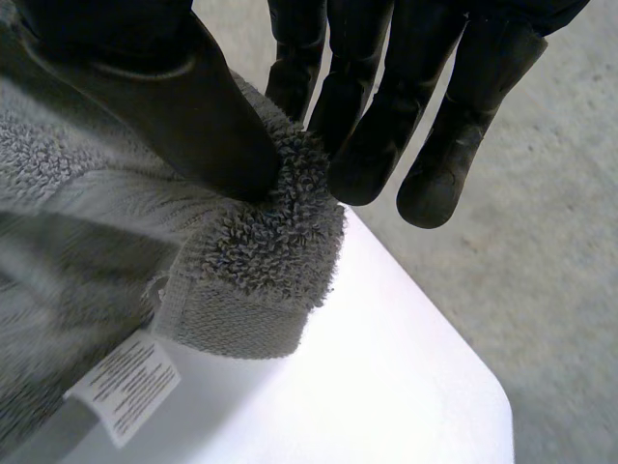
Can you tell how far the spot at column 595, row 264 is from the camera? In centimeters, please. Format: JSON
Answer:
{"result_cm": 52.1}
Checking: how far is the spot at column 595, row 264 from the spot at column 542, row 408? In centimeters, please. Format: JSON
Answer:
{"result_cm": 25.1}
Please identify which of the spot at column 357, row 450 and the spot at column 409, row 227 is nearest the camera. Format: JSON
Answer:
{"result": "spot at column 357, row 450"}
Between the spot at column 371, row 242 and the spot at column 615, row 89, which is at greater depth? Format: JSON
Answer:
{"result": "spot at column 371, row 242"}
